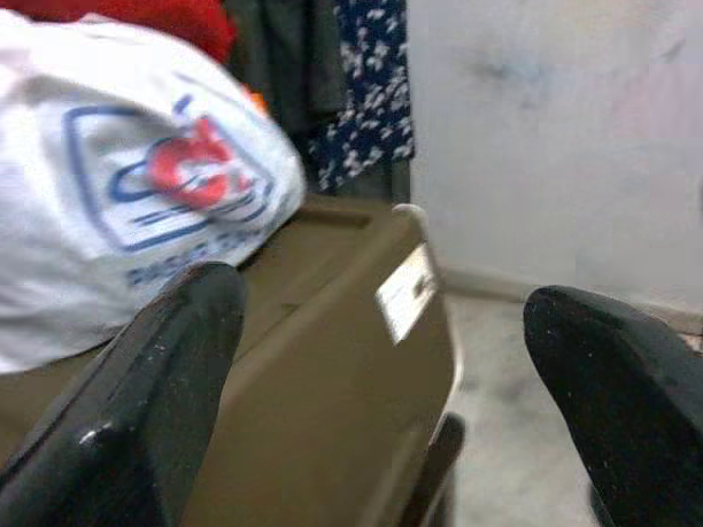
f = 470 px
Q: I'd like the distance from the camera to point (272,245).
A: 17.5 inches from the camera.
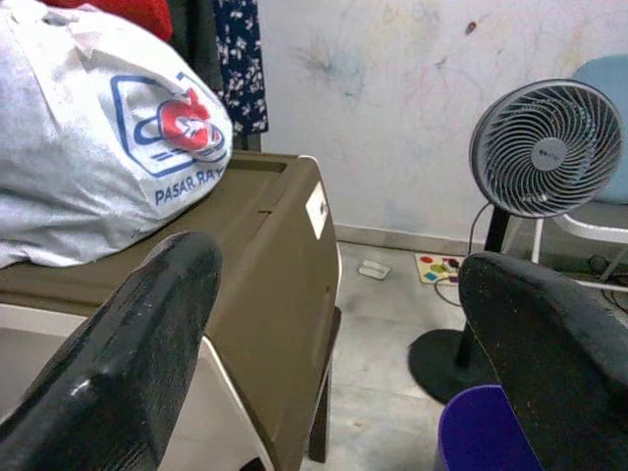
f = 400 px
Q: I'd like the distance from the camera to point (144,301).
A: 2.6 inches from the camera.
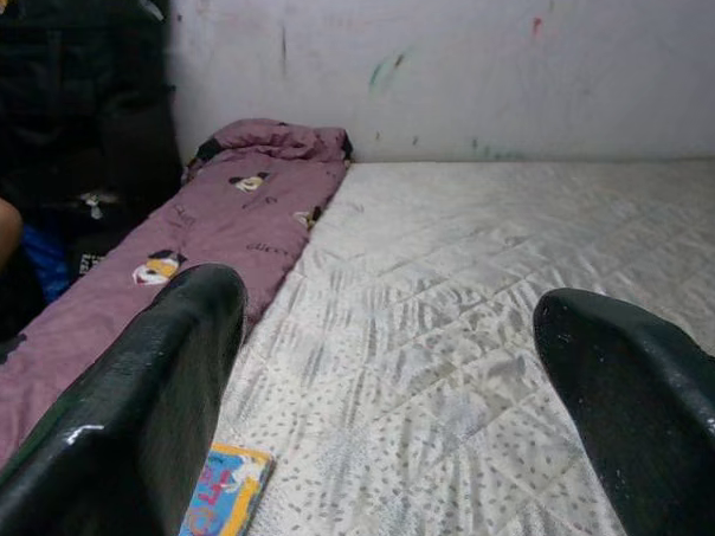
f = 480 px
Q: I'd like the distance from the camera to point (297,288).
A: 35.2 inches from the camera.
